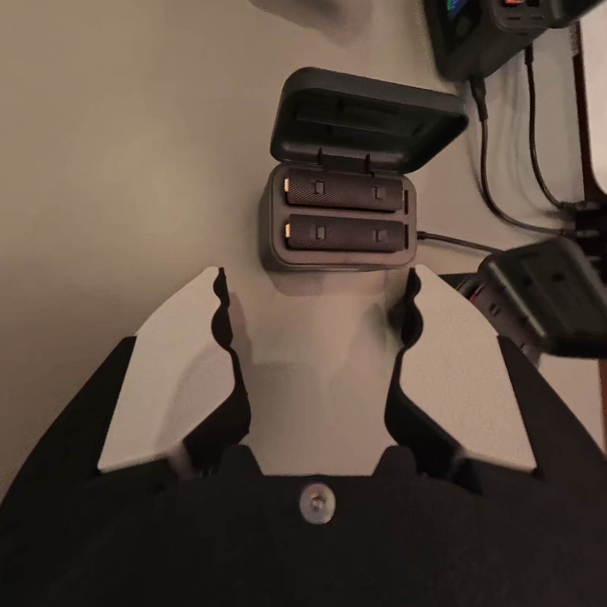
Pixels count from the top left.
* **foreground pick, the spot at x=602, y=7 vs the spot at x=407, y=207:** the spot at x=407, y=207
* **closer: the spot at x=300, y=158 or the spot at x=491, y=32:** the spot at x=300, y=158
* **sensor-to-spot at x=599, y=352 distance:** 16 centimeters
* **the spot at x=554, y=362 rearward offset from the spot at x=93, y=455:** 18 centimeters
